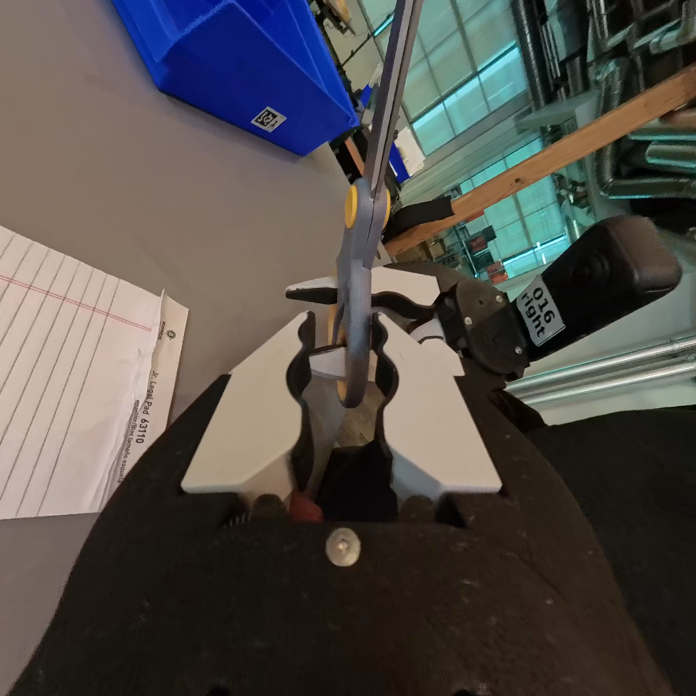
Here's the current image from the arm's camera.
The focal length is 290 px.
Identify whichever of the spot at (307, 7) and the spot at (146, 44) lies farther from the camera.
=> the spot at (307, 7)
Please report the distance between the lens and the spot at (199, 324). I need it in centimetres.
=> approx. 21.9 centimeters
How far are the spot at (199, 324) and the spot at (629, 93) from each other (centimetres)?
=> approx. 451.2 centimeters
